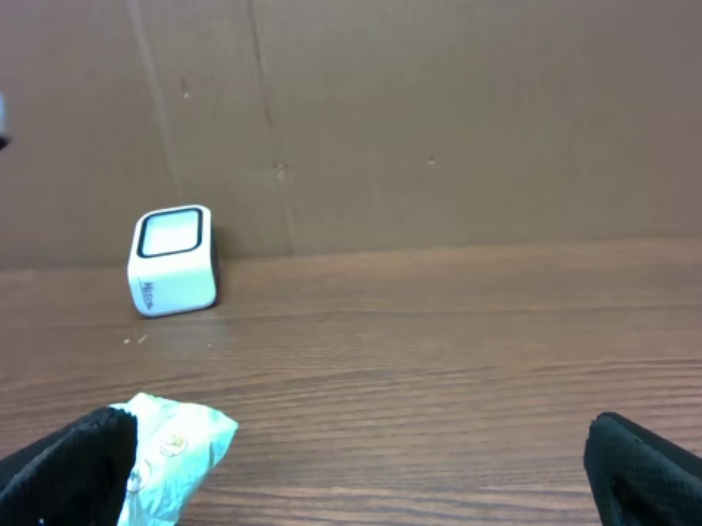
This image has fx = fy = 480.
Input: Compute the depth of the packet at <168, 447> in camera coordinates.
Output: 0.199 m
Input: So how far is the spot at <480, 162> from the scanner at <173, 262>?
Output: 0.376 m
Input: Which is more close to camera, the spot at <508, 444> or the scanner at <173, 262>?
Output: The spot at <508, 444>
Input: How much distance separates the camera from the spot at <144, 358>?
Output: 0.464 m
Input: Distance of the spot at <388, 437> from the lens?
Output: 0.338 m
Input: Estimate how far from the lens the spot at <208, 41> is.
Output: 0.551 m
